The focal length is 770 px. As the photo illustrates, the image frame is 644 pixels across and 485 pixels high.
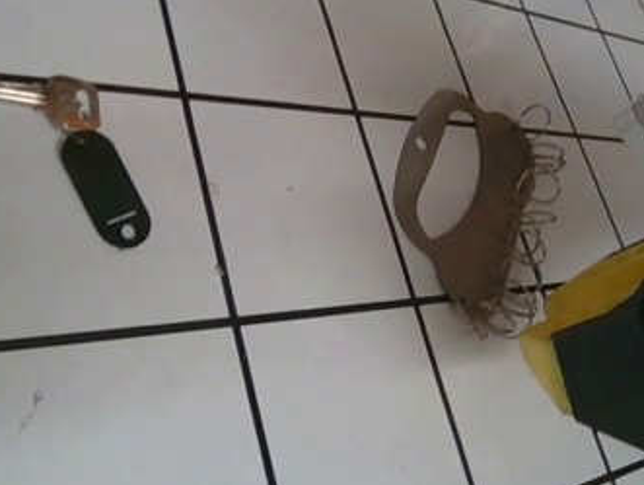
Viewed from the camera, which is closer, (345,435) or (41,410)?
(41,410)

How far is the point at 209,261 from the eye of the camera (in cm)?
30.1

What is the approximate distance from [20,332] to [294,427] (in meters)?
0.108

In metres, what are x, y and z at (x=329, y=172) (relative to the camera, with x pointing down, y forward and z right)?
(-0.033, 0.362, 0.004)

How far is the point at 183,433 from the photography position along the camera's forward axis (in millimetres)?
269

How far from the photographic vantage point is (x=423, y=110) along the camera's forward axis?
0.425 m

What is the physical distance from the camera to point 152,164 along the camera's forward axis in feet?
0.992

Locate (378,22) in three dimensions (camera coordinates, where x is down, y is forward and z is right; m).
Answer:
(-0.125, 0.431, 0.032)

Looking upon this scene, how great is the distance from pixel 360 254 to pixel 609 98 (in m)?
0.312

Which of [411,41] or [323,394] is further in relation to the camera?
[411,41]

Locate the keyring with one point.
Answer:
[458,205]

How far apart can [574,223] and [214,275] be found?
10.28 inches

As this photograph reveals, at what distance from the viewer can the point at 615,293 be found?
0.308 m

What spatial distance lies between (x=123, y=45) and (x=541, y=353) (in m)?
0.209

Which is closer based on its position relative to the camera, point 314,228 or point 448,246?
point 314,228

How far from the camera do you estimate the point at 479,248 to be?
0.406 m

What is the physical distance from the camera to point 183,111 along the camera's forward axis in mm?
322

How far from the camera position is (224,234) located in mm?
311
